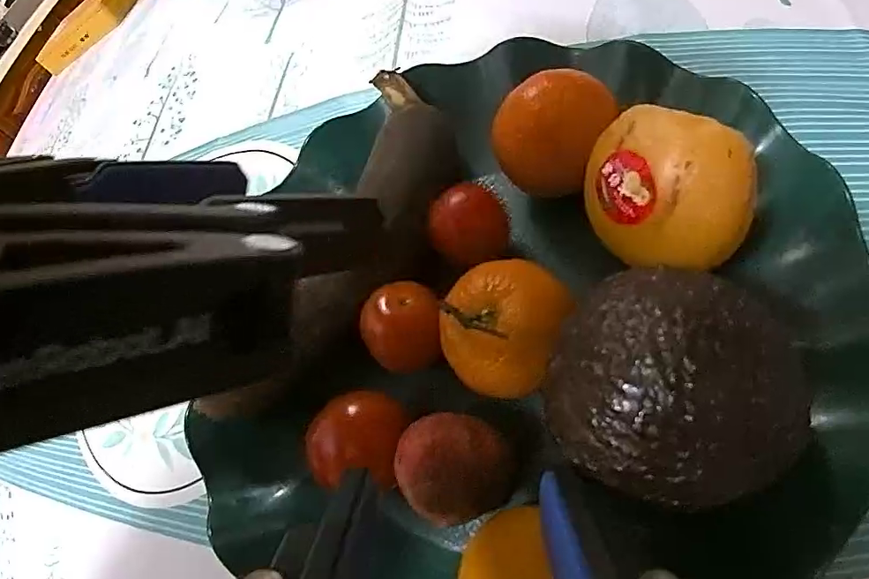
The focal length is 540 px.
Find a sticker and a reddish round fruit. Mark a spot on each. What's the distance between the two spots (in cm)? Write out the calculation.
Sticker: at (624, 176), depth ≈ 13.0 cm
Reddish round fruit: at (399, 324), depth ≈ 15.9 cm
Difference across the image ≈ 7.1 cm
Depth difference = 15.9 - 13.0 = 2.9 cm
Distance = √(difference across the image² + depth difference²) = √(7.1² + 2.9²) = 7.7 cm
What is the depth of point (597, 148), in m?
0.14
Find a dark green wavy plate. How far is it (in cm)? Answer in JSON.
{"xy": [761, 551], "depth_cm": 11.2}
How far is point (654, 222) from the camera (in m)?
0.13
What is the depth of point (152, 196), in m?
0.13
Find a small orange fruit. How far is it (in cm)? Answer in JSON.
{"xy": [545, 129], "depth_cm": 15.6}
